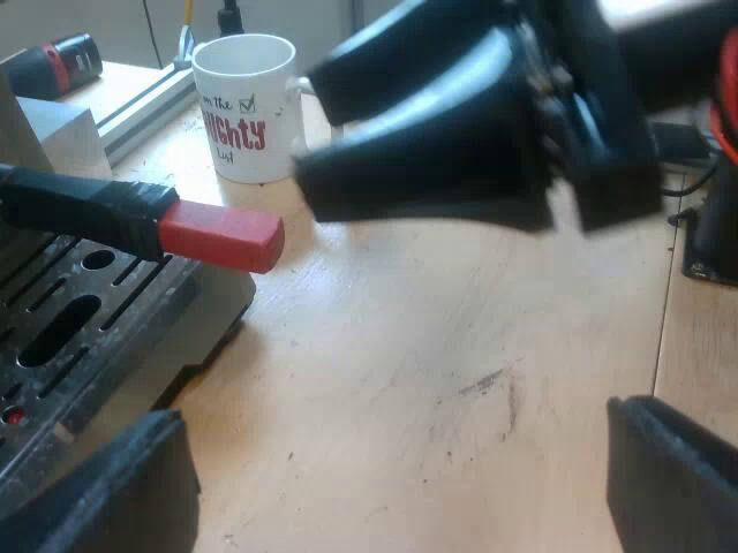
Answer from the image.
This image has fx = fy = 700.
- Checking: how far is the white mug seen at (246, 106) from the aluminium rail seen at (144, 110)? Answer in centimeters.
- Close to 14.7 centimetres.
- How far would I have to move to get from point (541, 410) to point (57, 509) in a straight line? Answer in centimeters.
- About 33.6 centimetres.
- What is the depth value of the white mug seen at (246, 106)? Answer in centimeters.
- Depth: 52.8 centimetres.
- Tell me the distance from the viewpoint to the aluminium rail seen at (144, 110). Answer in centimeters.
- Depth: 62.6 centimetres.
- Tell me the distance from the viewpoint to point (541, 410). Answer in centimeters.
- It's roughly 39.2 centimetres from the lens.
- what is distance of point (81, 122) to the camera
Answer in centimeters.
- Roughly 50.3 centimetres.
